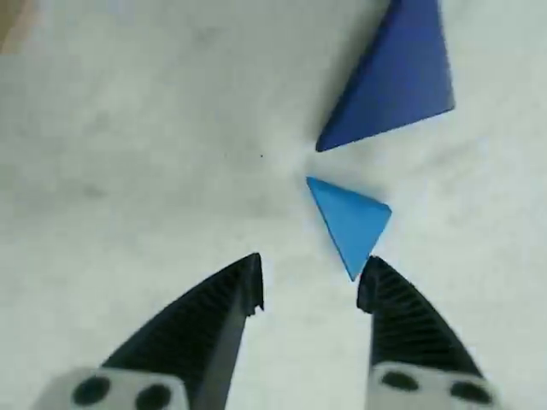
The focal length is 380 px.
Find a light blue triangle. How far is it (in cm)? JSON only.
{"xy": [350, 220], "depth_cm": 15.1}
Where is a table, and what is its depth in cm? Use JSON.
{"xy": [129, 128], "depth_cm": 14.0}
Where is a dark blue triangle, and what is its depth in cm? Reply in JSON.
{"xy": [397, 81], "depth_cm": 12.8}
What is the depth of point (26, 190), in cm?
14.9
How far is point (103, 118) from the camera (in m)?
0.138
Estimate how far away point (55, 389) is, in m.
0.072
